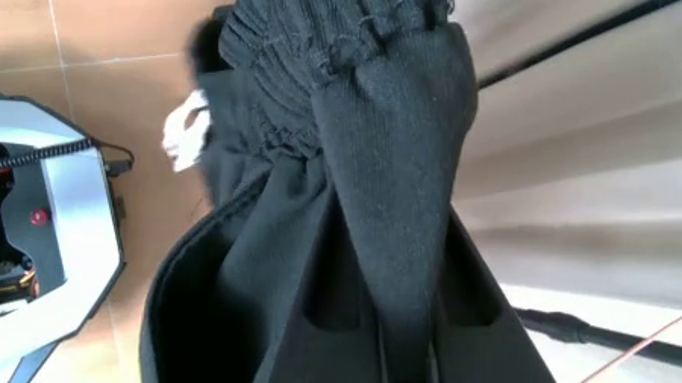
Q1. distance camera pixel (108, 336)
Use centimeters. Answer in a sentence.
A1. In camera coordinates, pixel (108, 336) has a depth of 113.2 centimeters.

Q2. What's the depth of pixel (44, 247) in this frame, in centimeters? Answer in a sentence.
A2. The estimated depth of pixel (44, 247) from the camera is 91.8 centimeters.

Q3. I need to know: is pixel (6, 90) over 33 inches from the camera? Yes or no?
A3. Yes

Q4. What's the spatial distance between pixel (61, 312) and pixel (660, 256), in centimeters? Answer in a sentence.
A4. The straight-line distance between pixel (61, 312) and pixel (660, 256) is 101.0 centimeters.

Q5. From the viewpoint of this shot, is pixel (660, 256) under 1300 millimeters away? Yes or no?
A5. Yes

